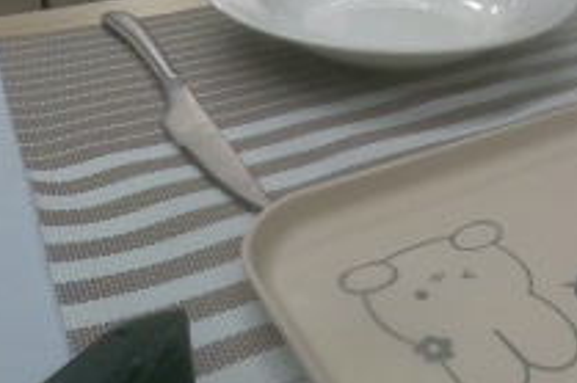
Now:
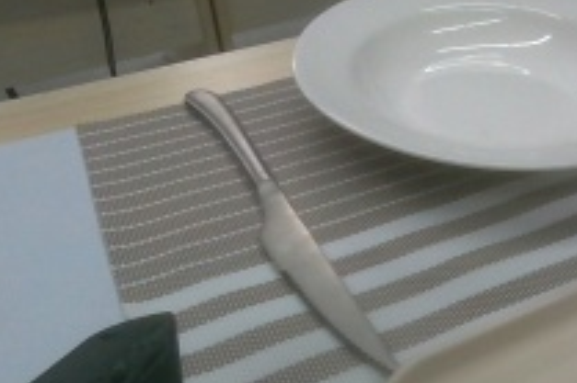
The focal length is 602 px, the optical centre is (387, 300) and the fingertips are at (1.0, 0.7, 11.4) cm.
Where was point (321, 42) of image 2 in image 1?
out of view
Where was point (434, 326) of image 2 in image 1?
[313, 183]
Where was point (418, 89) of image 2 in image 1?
[322, 13]
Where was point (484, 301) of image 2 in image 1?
[362, 167]
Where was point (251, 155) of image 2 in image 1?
[160, 60]
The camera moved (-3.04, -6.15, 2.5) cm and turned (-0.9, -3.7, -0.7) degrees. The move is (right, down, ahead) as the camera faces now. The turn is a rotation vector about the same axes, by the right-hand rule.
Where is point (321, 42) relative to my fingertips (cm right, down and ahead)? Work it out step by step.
In image 1: out of view, so can't triangulate
Estimated depth ≈ 32.1 cm
Right of the camera = (x − centre x) × depth ÷ focal length = (321 − 387) × 32.1 ÷ 602 = -3.5 cm
Down from the camera = (y − centre y) × depth ÷ focal length = (42 − 300) × 32.1 ÷ 602 = -13.8 cm
Offset = (right, down, depth) − fingertips = (-3.5, -13.8, 32.1) − (1.0, 0.7, 11.4) = (-4.5, -14.5, 20.7) cm
Between the fingers? no
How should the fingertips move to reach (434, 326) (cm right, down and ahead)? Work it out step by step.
In image 1: (313, 183)
Lens distortion: small
Without the rotation = (313, 183) rotated by (0.9, 3.7, 0.7) degrees = (354, 173)
Parallax in y = 173 − 326 = -153 px
Pixels from centre = 173 − 300 = -127 px
Depth = (focal length × move down − pixels from centre × move ahead) ÷ parallax = (602 × (-6.15) − (-127) × 2.5) ÷ (-153) = (-3702.3 − (-317.5)) ÷ (-153) = -3384.8 ÷ (-153) = 22.1 cm
Right of the camera = (x − centre x) × depth ÷ focal length = (434 − 387) × 22.1 ÷ 602 = 1.7 cm
Down from the camera = (y − centre y) × depth ÷ focal length = (326 − 300) × 22.1 ÷ 602 = 1.0 cm
Offset = (right, down, depth) − fingertips = (1.7, 1.0, 22.1) − (1.0, 0.7, 11.4) = (0.7, 0.3, 10.7) cm
Between the fingers? no
